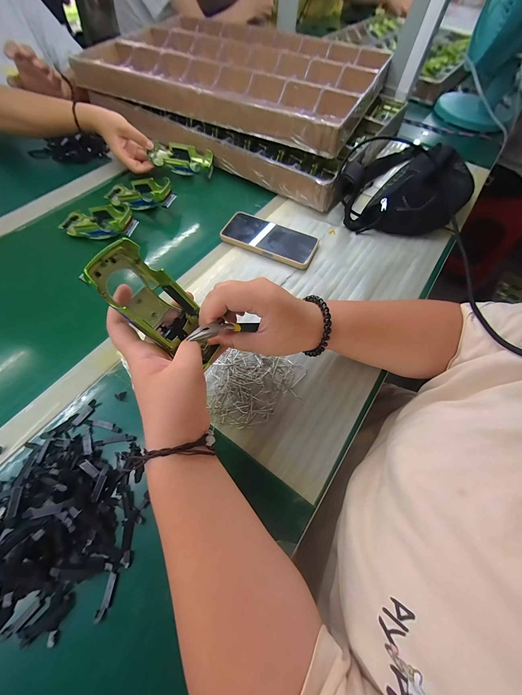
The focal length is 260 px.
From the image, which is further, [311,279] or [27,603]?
[311,279]

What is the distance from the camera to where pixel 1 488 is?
0.883 feet

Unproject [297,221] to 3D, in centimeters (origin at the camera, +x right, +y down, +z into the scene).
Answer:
(7.1, -24.3, 50.5)

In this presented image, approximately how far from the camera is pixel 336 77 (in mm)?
660

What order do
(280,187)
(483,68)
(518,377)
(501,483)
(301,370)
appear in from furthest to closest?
(483,68)
(280,187)
(301,370)
(518,377)
(501,483)

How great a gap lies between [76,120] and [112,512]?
67.7 centimetres

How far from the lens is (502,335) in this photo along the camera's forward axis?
0.26 meters

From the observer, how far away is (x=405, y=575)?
0.19 m

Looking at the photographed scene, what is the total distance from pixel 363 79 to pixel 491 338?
748 millimetres

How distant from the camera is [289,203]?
523 mm

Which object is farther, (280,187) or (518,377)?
(280,187)

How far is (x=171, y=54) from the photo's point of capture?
0.62 m

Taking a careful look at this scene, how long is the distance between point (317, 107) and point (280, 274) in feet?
1.44

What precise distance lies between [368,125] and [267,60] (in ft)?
1.03

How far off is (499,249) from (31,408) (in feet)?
6.54

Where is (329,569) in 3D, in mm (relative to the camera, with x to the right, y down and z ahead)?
(84, 270, 319)

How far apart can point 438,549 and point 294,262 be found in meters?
0.39

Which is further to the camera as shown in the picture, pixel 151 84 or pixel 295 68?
pixel 295 68

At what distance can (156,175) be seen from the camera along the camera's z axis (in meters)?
0.57

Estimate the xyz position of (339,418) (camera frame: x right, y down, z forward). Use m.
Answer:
(0.097, 0.087, 0.322)

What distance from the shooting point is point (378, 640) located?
173 millimetres

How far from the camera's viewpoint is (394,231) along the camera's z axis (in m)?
0.50

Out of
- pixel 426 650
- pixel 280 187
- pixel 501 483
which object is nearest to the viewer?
pixel 426 650
